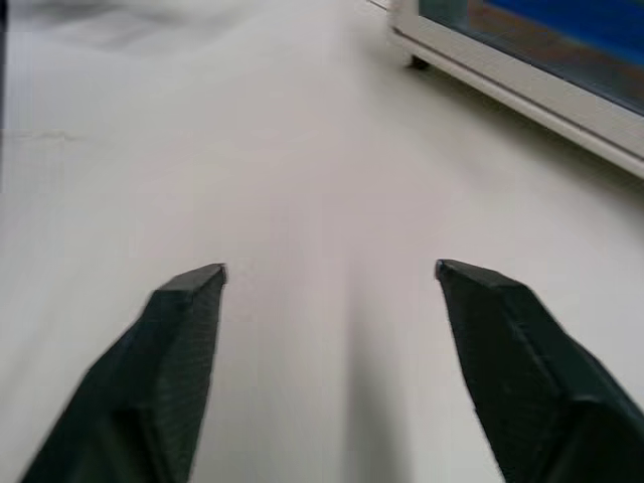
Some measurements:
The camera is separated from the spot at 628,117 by 210 mm.
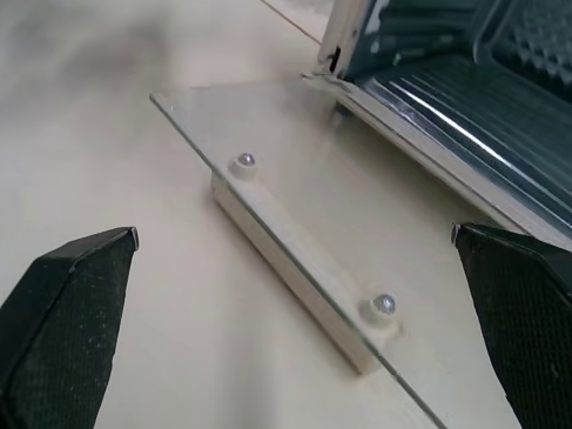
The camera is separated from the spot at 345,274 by 206 mm.
